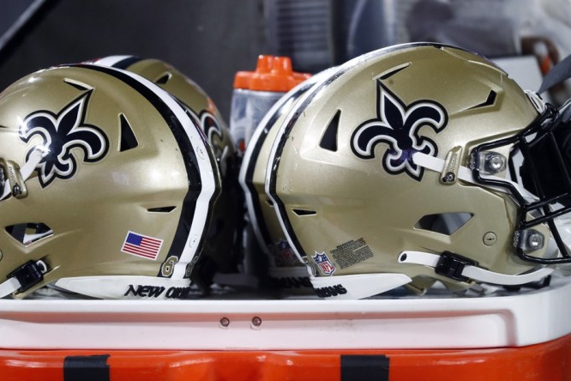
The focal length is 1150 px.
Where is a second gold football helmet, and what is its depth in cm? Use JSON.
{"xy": [422, 175], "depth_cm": 115.1}
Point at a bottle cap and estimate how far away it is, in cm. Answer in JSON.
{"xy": [270, 75], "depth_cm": 139.0}
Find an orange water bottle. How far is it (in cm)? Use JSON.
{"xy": [259, 94], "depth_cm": 138.7}
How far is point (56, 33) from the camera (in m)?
1.692
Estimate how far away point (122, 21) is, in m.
1.699
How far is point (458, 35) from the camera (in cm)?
166.1
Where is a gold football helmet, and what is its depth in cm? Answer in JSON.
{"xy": [75, 192], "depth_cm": 116.2}
